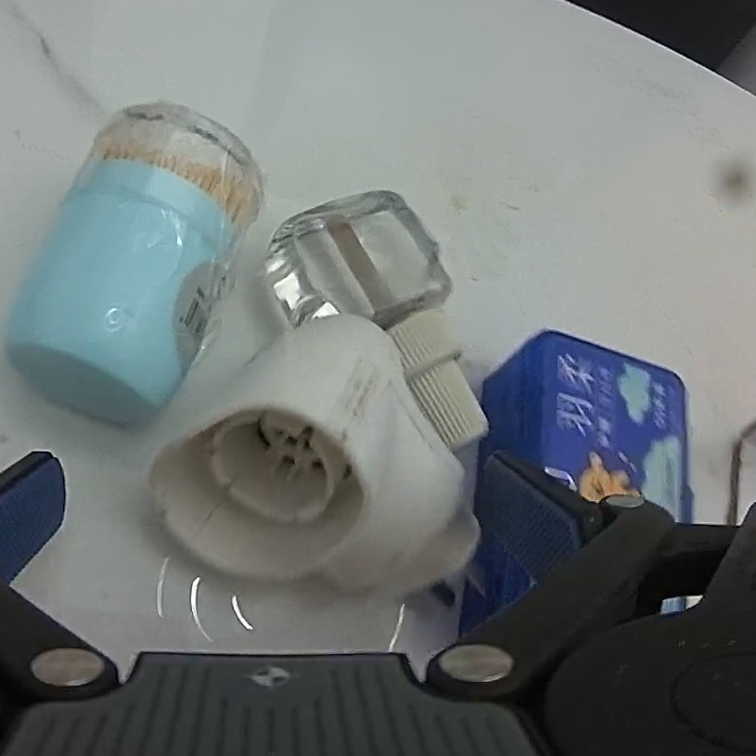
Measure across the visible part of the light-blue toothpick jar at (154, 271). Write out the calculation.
Physical size ≈ 4.3 cm
Opposite edges: (54, 223), (218, 302)
Apparent size = sqrt((218 - 54)^2 + (302 - 223)^2) = 182 px
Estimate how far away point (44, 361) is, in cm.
14.7
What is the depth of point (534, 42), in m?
0.301
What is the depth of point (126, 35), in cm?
23.8
